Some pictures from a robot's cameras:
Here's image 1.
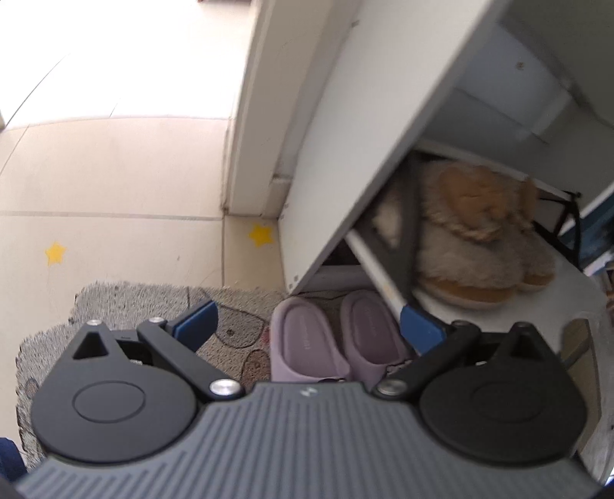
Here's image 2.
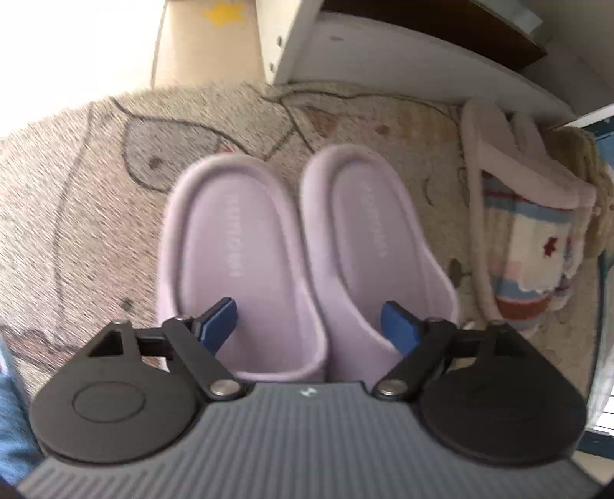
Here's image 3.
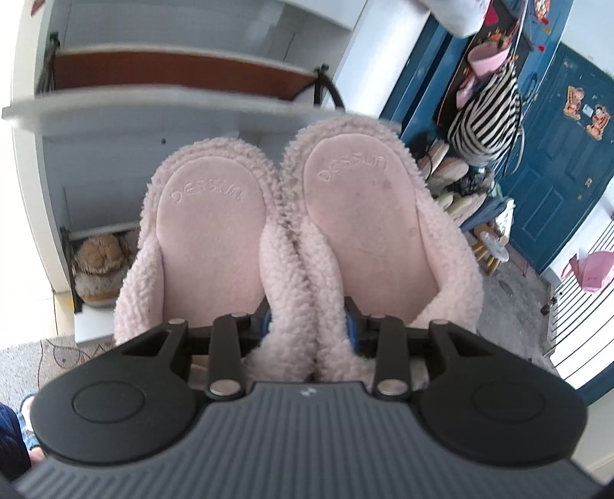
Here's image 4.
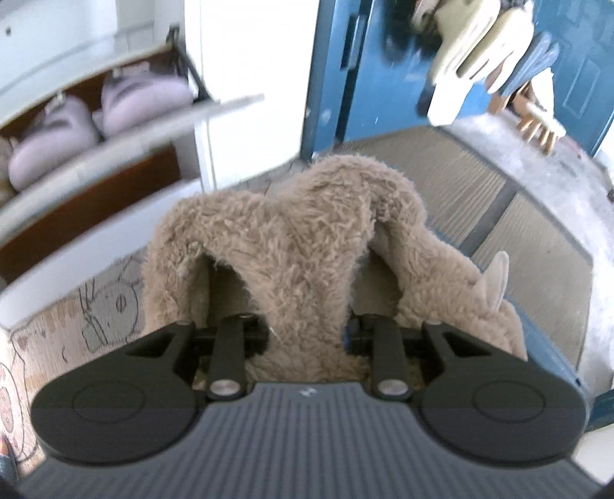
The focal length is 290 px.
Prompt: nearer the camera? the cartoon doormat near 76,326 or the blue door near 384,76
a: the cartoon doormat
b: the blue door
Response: a

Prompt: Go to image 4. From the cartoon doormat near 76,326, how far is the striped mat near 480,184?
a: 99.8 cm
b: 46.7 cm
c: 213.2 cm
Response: a

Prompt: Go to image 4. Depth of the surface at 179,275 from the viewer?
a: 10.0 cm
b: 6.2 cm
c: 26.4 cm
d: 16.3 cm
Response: a

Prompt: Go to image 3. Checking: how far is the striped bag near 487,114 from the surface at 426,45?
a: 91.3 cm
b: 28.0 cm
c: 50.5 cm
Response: b

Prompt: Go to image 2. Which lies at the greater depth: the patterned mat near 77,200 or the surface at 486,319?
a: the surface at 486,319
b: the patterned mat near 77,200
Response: a

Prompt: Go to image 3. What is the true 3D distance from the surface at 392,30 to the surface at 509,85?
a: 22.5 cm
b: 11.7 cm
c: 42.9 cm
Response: c

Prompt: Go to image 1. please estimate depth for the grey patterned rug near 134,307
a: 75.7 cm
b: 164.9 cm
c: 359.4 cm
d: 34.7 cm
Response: d

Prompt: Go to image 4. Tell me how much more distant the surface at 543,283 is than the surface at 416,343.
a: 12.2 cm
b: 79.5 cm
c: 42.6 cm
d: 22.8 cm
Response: c

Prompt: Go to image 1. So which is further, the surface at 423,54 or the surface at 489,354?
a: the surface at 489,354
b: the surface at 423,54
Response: b

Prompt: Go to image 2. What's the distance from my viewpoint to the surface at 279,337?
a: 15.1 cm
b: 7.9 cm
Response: a

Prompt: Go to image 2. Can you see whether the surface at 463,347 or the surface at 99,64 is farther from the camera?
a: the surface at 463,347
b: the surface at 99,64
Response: b

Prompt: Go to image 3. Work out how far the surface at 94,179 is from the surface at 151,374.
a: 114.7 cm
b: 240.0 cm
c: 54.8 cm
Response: c

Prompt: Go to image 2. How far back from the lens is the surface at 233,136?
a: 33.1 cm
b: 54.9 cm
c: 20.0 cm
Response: c

